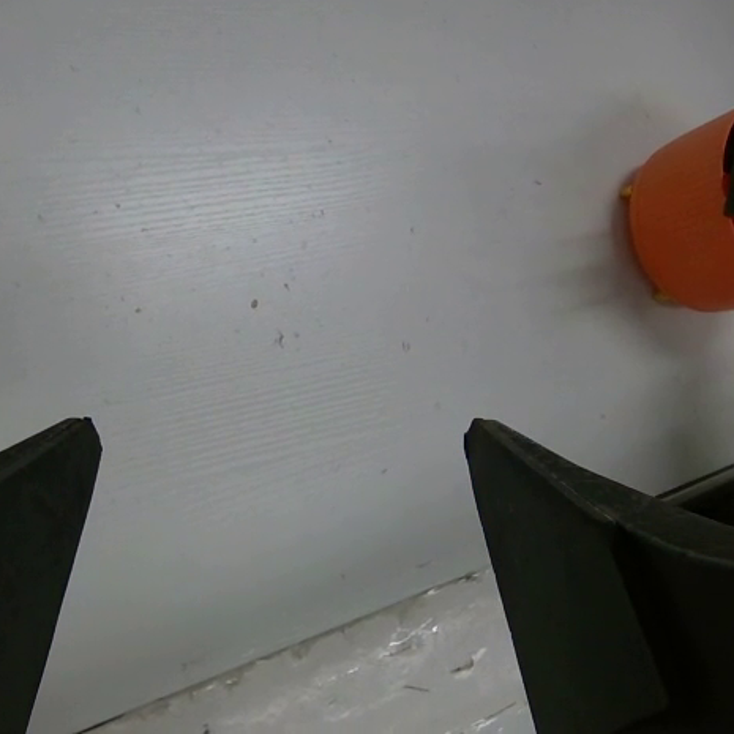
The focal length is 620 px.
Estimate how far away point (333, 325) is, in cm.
40.1
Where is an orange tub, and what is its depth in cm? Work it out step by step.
Position in the image: (709, 261)
Endpoints: (717, 119), (717, 310)
Size in the image = 310 - 119 = 191 px
Physical size ~ 13.8 cm
Depth = focal length * physical size / size in the image = 620 * 13.8 / 191 = 44.8 cm
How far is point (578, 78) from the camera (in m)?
0.504
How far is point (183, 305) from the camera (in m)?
0.367
